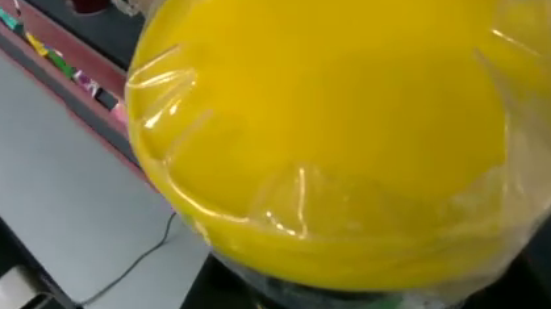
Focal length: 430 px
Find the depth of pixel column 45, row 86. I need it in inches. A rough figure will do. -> 67 inches, roughly.
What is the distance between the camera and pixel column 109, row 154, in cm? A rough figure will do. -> Somewhere near 156 centimeters.
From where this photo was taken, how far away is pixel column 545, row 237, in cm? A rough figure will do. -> I'd say 29 centimeters.
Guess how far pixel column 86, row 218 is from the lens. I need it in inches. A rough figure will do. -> I'd say 58 inches.
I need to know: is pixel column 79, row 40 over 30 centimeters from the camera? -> Yes.
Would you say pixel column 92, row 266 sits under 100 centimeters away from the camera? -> No.
